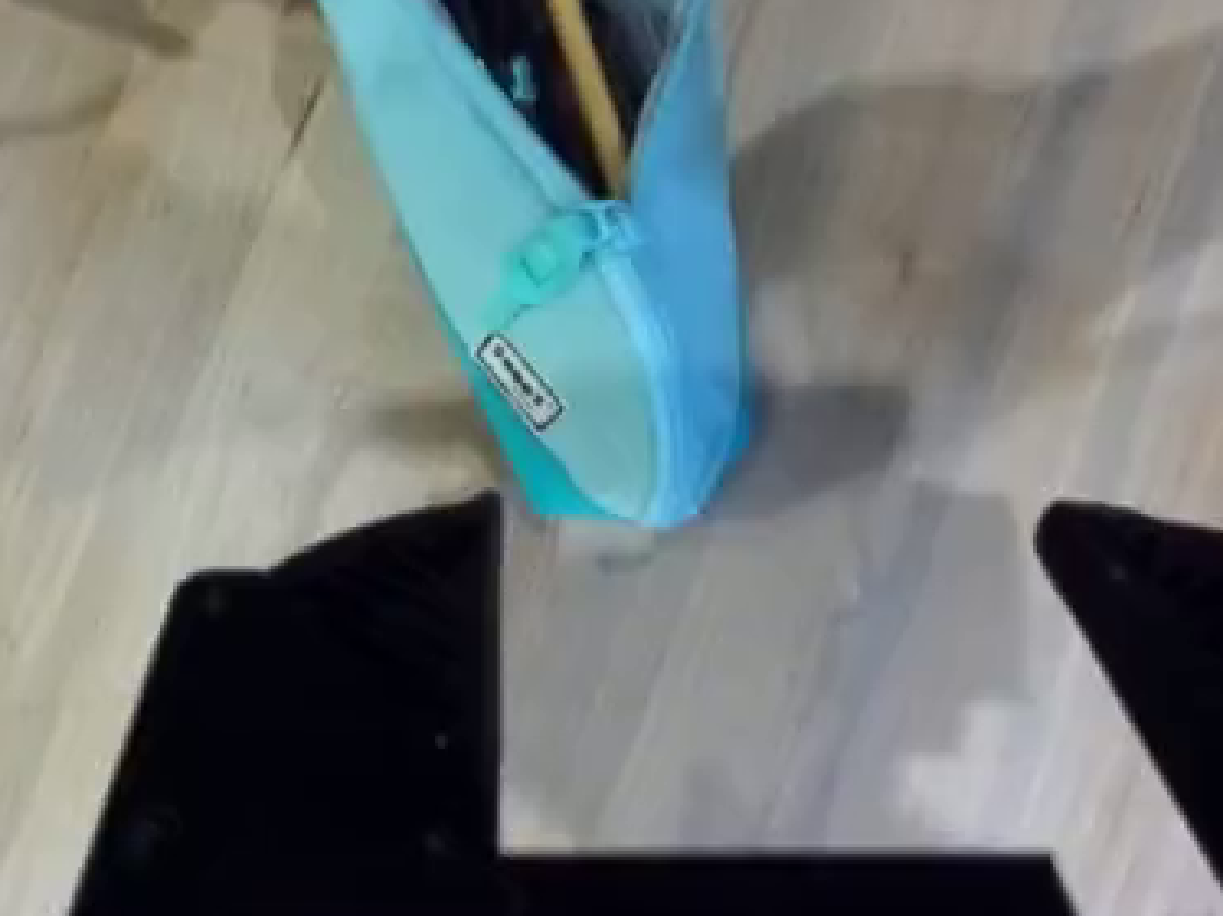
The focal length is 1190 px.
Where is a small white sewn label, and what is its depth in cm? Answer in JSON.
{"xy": [518, 384], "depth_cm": 35.8}
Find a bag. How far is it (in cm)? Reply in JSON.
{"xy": [583, 279], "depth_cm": 31.7}
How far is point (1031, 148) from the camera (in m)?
0.395
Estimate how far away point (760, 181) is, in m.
0.402
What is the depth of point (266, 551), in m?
0.407
